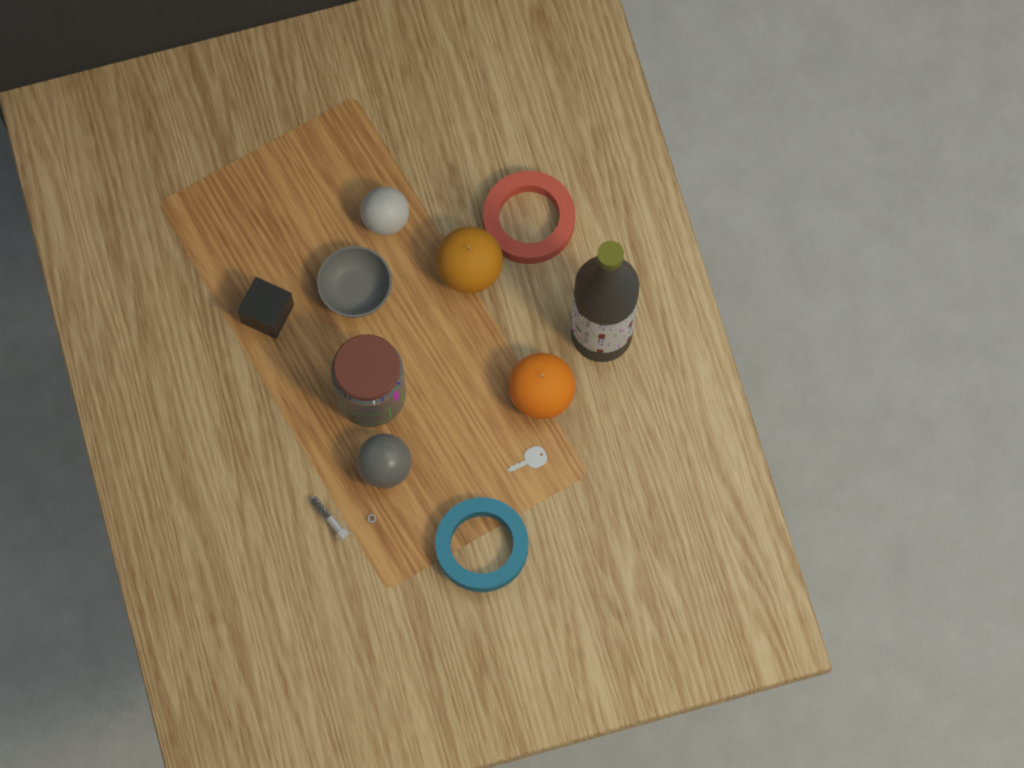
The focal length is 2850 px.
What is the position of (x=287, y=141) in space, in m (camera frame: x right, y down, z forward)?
(-0.282, -0.305, 3.585)

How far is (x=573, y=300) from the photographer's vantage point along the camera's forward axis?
3.39 meters

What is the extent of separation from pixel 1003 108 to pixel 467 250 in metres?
1.42

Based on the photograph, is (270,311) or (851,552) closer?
(270,311)

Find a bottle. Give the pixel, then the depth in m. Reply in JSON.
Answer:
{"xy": [604, 304], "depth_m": 3.312}

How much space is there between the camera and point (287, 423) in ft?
11.43

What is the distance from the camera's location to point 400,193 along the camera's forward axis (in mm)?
3519

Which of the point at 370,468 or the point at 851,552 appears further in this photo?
the point at 851,552

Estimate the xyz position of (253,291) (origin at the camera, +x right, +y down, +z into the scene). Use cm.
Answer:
(-31.5, -11.3, 347.7)

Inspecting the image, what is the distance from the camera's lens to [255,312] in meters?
3.47

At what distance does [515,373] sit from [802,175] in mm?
1235

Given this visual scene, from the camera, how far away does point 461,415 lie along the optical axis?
348.5 centimetres

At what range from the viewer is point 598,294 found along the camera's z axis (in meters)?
3.30

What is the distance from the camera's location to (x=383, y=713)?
3.38 metres

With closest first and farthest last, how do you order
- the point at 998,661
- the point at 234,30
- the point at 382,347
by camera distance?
the point at 382,347 → the point at 234,30 → the point at 998,661

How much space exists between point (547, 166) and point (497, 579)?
539 millimetres

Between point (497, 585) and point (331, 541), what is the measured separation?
0.691ft

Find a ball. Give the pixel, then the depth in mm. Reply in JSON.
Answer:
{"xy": [384, 210], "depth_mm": 3497}

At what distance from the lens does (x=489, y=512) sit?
3.43m
